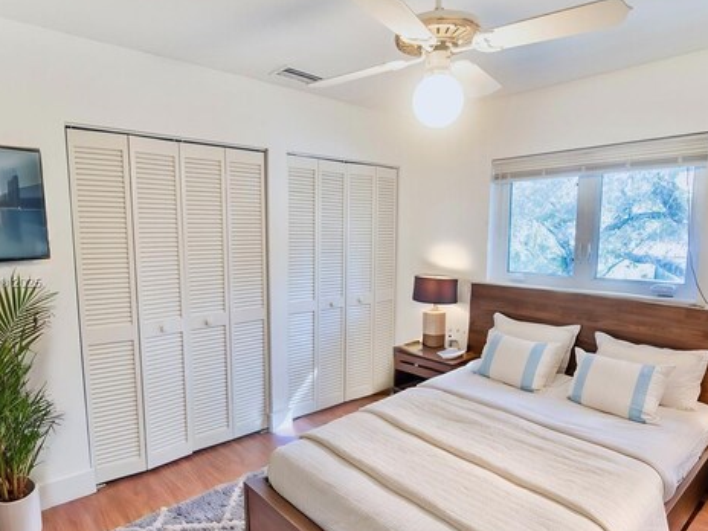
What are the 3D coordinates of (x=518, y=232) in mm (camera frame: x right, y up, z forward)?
(1248, 244, 3562)

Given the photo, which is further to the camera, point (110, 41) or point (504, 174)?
point (504, 174)

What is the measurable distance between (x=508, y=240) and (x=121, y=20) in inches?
113

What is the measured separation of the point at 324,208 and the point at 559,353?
1.90 meters

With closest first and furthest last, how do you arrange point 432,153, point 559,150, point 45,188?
point 45,188
point 559,150
point 432,153

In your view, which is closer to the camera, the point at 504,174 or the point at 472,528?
the point at 472,528

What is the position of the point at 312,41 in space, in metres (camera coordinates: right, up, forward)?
(-0.22, 1.14, 2.38)

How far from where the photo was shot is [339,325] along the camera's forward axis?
3.69 meters

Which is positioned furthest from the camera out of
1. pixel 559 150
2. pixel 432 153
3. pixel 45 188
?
pixel 432 153

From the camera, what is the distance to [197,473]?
9.00ft

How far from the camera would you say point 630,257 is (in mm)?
3032

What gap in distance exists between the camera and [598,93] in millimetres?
3026

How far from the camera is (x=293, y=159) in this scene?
10.8ft

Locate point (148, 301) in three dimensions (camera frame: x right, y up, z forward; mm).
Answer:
(-1228, -217, 2655)

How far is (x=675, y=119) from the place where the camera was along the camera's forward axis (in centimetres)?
277

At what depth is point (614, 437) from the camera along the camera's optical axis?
2137mm

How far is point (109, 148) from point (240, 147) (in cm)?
80

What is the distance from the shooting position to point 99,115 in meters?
2.40

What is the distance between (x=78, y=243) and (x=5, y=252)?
336 mm

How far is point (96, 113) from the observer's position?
2.39 metres

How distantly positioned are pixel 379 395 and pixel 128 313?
7.58 ft

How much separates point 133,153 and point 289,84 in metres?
1.14

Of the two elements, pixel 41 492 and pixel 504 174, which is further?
pixel 504 174
